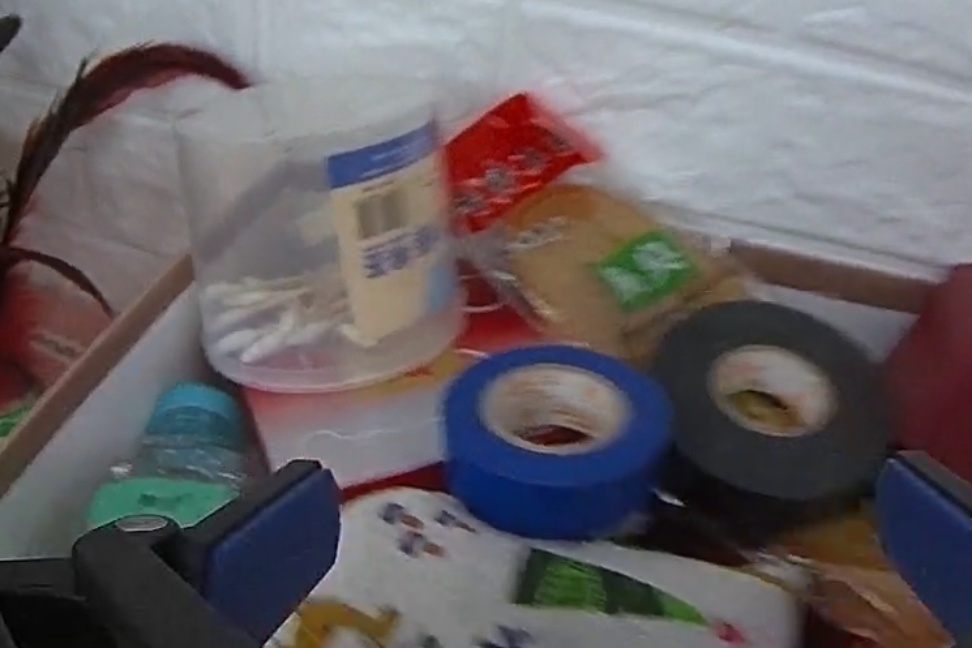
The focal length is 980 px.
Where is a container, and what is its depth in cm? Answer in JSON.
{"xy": [315, 191], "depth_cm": 27.1}
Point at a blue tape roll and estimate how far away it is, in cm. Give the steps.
Position in the image: (540, 490)
Edges: (445, 442), (669, 442)
Apparent size = 669 - 445 = 224 px
Actual size ~ 5.5 cm
Distance = focal length * actual size / apparent size = 980 * 5.5 / 224 = 24.1 cm
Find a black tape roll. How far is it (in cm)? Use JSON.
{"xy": [779, 402], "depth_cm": 28.9}
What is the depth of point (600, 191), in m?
0.358
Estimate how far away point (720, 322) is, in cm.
30.9
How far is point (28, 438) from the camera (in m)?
0.233
